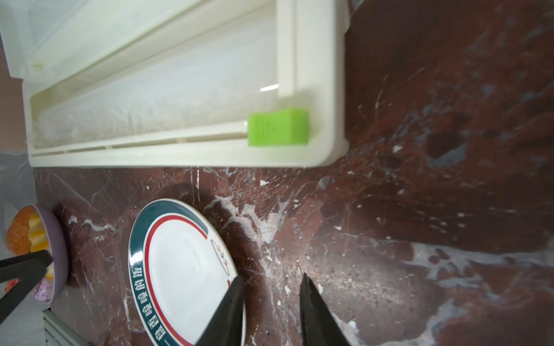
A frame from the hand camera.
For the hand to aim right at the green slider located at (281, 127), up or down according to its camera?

up

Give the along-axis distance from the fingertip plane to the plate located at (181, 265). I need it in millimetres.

91 mm

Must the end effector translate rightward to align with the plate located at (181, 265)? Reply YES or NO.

NO

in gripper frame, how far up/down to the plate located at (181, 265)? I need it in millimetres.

down by 98 mm

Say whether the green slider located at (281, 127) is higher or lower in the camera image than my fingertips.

higher

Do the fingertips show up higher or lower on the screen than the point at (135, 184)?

lower

